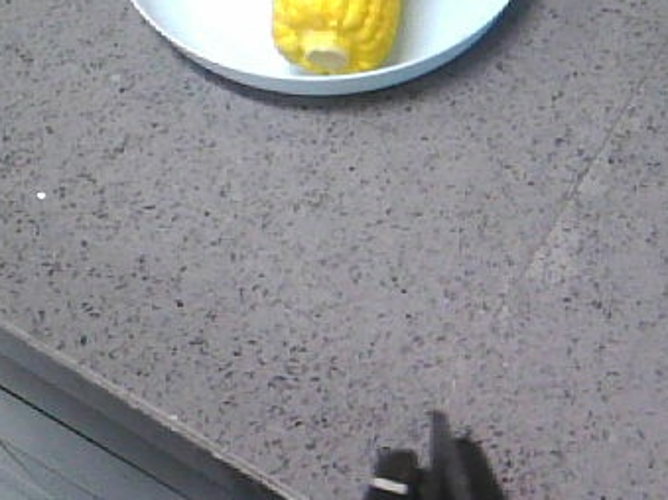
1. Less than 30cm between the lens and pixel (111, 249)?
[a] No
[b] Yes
[a]
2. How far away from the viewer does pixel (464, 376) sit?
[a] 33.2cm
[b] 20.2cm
[a]
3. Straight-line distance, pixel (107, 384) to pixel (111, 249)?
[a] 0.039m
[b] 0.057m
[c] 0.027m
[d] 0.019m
[b]
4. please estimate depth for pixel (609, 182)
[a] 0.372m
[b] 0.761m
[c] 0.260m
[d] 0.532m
[a]
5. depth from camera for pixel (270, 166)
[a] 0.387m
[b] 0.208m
[a]
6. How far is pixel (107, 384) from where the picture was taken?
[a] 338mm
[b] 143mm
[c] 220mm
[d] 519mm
[a]
